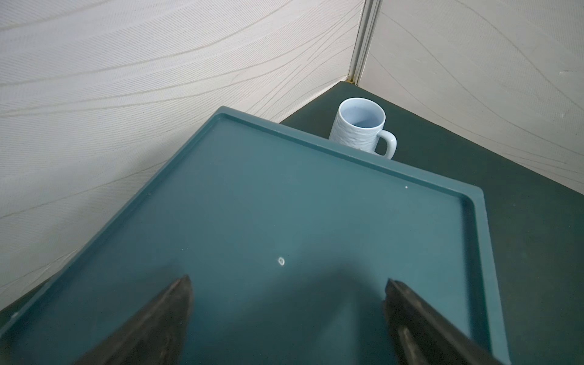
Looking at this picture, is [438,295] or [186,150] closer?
[438,295]

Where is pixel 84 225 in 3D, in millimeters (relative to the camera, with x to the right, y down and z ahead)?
(-308, 68, 307)

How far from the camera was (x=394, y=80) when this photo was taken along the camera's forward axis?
547 millimetres

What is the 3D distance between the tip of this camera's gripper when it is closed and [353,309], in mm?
33

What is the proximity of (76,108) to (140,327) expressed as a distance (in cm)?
28.2

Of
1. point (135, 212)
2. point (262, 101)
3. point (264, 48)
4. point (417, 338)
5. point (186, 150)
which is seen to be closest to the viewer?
point (417, 338)

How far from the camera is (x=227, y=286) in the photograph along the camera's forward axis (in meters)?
0.104

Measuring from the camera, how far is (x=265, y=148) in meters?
0.155

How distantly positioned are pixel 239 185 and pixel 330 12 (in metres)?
0.459

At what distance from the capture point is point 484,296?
0.096 meters

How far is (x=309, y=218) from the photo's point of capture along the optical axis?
0.125 meters

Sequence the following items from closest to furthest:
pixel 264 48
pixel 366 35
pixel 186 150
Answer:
pixel 186 150
pixel 264 48
pixel 366 35

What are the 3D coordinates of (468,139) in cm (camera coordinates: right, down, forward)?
(42.0, -8.3, 47.8)

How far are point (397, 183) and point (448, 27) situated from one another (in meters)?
0.491

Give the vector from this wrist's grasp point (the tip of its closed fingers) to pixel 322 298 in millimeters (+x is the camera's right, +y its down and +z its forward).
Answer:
(16, 6, 7)

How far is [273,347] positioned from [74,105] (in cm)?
31.0

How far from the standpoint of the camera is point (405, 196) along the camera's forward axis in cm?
13.0

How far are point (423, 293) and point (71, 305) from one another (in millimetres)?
172

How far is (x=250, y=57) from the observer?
0.358 m

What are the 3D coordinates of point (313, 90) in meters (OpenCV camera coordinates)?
(0.064, -0.212, 0.535)

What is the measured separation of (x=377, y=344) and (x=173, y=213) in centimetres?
12.7

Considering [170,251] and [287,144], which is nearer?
[170,251]

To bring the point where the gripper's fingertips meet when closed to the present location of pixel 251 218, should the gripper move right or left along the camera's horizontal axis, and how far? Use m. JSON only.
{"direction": "left", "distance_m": 0.023}

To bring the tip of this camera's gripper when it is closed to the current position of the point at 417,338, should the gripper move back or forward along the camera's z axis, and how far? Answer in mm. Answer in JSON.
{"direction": "back", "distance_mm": 20}

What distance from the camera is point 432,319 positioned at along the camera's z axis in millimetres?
68

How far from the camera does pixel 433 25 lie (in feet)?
1.443

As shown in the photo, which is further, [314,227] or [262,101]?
[262,101]
